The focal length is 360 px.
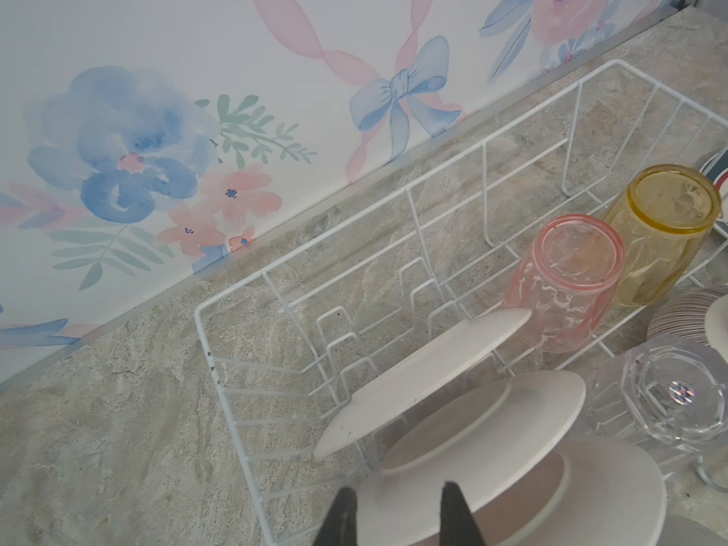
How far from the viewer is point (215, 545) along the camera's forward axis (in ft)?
1.044

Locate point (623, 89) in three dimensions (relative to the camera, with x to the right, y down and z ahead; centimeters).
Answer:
(35.3, -23.1, 48.3)

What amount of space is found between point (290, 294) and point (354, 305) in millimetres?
79

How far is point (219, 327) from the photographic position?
16.97 inches

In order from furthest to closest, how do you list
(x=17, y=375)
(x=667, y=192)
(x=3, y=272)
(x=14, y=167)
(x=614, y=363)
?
(x=17, y=375)
(x=3, y=272)
(x=14, y=167)
(x=667, y=192)
(x=614, y=363)

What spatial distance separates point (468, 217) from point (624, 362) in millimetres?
247

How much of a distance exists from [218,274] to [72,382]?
0.193 m

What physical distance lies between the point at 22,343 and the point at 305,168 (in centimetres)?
38.5

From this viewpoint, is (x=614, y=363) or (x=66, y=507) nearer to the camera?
(x=614, y=363)

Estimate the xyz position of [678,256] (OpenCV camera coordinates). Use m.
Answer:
(0.244, -0.012, 0.265)

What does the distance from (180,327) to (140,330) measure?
5.3 cm

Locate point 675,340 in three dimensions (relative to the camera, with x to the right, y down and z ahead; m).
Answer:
(0.199, 0.040, 0.216)

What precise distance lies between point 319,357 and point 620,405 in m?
0.268

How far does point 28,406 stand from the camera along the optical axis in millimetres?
434

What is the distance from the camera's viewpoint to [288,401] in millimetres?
369

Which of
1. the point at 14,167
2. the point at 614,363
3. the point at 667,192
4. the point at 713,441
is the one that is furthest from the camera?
the point at 14,167

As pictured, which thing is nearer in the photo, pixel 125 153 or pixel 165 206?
pixel 125 153

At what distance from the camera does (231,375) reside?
1.303 ft

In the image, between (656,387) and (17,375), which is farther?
(17,375)

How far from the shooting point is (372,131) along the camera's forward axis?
48.7 centimetres

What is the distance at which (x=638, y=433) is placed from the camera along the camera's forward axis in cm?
20.3

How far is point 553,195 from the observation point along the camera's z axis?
0.423 meters

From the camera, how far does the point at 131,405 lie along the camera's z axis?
16.02 inches
